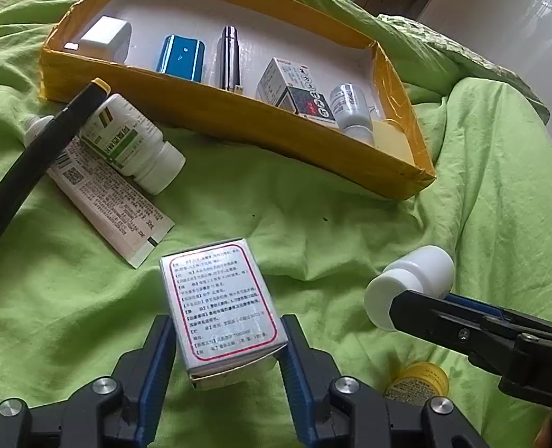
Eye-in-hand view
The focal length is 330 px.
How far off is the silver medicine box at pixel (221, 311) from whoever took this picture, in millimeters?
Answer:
101 mm
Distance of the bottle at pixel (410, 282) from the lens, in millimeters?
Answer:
148 mm
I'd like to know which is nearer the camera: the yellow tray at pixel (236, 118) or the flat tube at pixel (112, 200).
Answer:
The flat tube
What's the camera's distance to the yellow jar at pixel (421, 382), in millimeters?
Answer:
159 mm
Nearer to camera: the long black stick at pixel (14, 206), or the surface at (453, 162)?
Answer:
The long black stick at pixel (14, 206)
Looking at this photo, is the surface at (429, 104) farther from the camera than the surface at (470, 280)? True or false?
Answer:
True
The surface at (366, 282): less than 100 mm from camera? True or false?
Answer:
False
